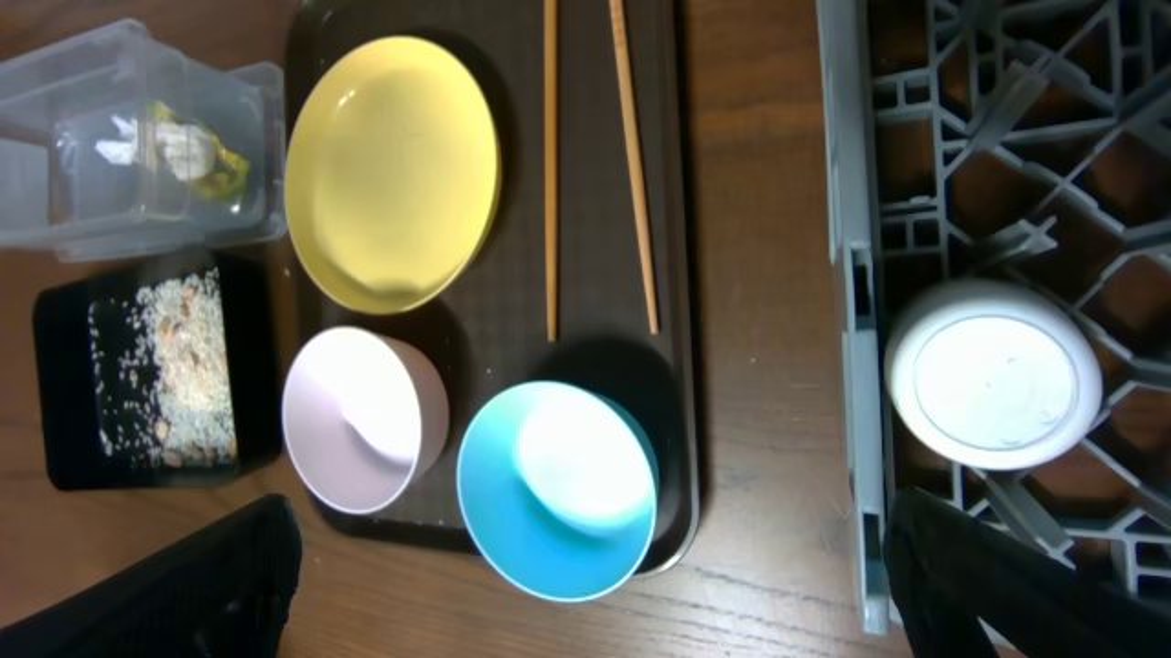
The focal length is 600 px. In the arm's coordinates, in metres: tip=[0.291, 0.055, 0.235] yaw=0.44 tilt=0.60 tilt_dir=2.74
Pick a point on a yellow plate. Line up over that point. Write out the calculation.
Yellow plate: pixel (392, 180)
Going straight down, the gripper lands at: (769, 394)
Offset right in the picture ≈ -0.250 m
Offset up in the picture ≈ 0.138 m
Picture right, in the arm's axes = (cos(yaw), sin(yaw)) = (cos(0.44), sin(0.44)) = (0.905, 0.426)
Picture up, in the arm's axes = (-sin(yaw), cos(yaw)) = (-0.426, 0.905)
Move = offset right · picture right + offset up · picture up = -0.250 · (0.905, 0.426) + 0.138 · (-0.426, 0.905) = (-0.285, 0.018) m
New position = tip + move = (0.291, 0.055) + (-0.285, 0.018) = (0.006, 0.073) m
Length of the move = √((-0.285)² + 0.018²) = 0.286 m
Lined up before moving (within 0.02 m)? 0.286 ≥ 0.02, so no
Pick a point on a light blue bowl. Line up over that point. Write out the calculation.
Light blue bowl: pixel (568, 558)
Going straight down, the gripper lands at: (769, 394)
Offset right in the picture ≈ -0.111 m
Offset up in the picture ≈ -0.100 m
Picture right, in the arm's axes = (cos(yaw), sin(yaw)) = (cos(0.44), sin(0.44)) = (0.905, 0.426)
Picture up, in the arm's axes = (-sin(yaw), cos(yaw)) = (-0.426, 0.905)
Move = offset right · picture right + offset up · picture up = -0.111 · (0.905, 0.426) + (-0.100) · (-0.426, 0.905) = (-0.058, -0.138) m
New position = tip + move = (0.291, 0.055) + (-0.058, -0.138) = (0.233, -0.083) m
Length of the move = √((-0.058)² + (-0.138)²) = 0.150 m
Lined up before moving (within 0.02 m)? 0.150 ≥ 0.02, so no
